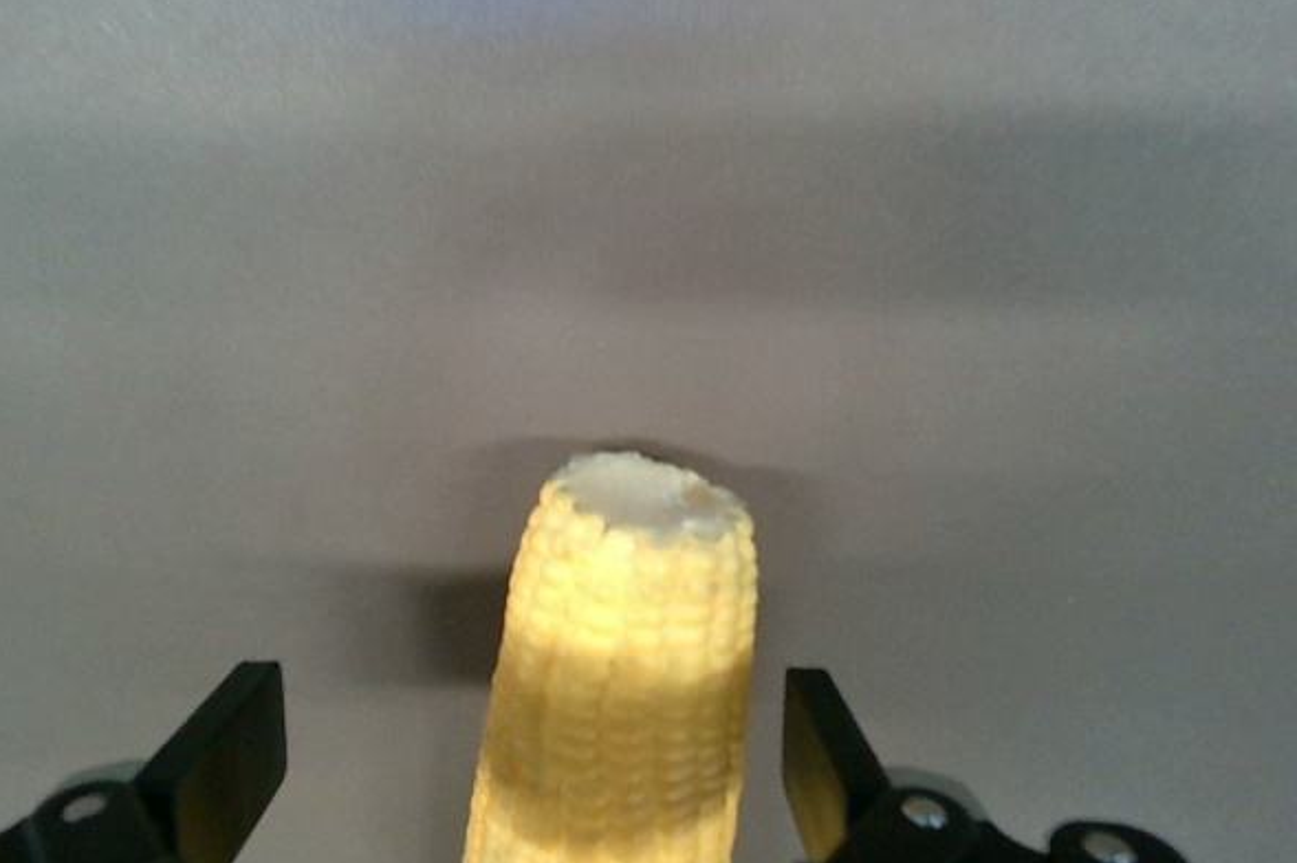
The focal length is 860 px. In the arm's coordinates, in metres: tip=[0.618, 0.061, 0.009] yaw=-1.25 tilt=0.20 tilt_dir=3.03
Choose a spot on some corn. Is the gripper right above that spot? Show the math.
Corn: at (608, 776)
Where the gripper would land: (541, 687)
Offset right in the image ≈ 0.015 m
Offset up in the image ≈ 0.006 m (measured in the arm's xy plane; from this camera angle, the point appears below the landing spot)
Image right, in the arm's axes = (cos(yaw), sin(yaw)) = (cos(-1.25), sin(-1.25)) = (0.315, -0.949)
Image up, in the arm's axes = (-sin(yaw), cos(yaw)) = (0.949, 0.315)
Move = offset right · image right + offset up · image up = 0.015 · (0.315, -0.949) + 0.006 · (0.949, 0.315) = (0.010, -0.012) m
Goal = tip + move = (0.618, 0.061) + (0.010, -0.012) = (0.628, 0.049) m
Length of the move = √(0.010² + (-0.012)²) = 0.016 m
Lined up (within 0.02 m)? 0.016 < 0.02, so yes
